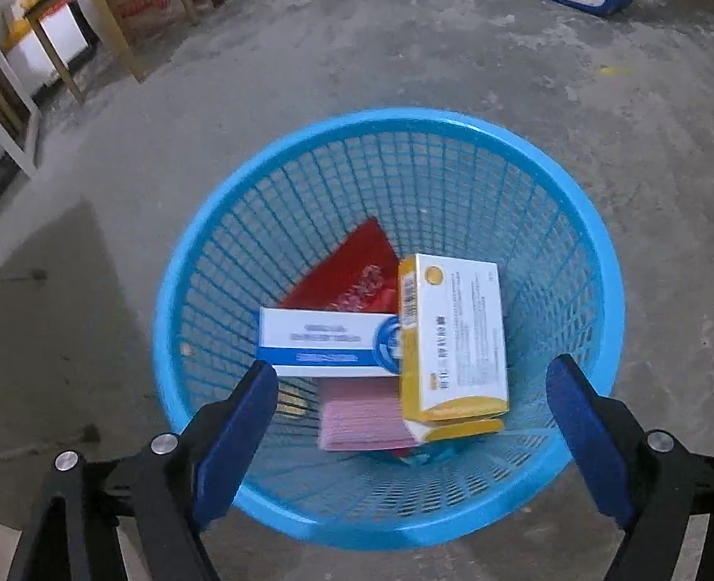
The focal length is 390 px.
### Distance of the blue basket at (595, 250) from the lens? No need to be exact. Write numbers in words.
Fifteen centimetres.

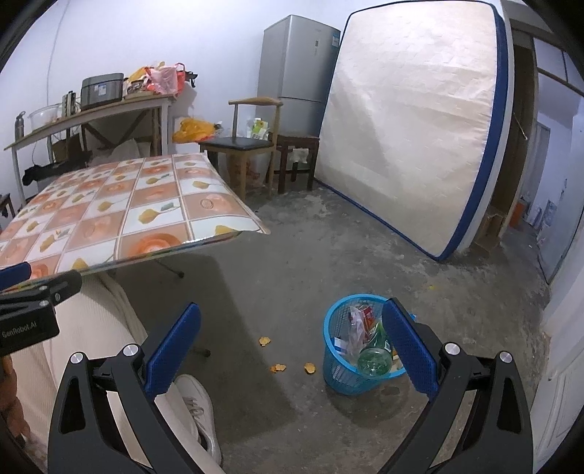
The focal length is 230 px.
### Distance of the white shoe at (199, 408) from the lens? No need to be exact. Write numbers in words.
Thirty-seven centimetres.

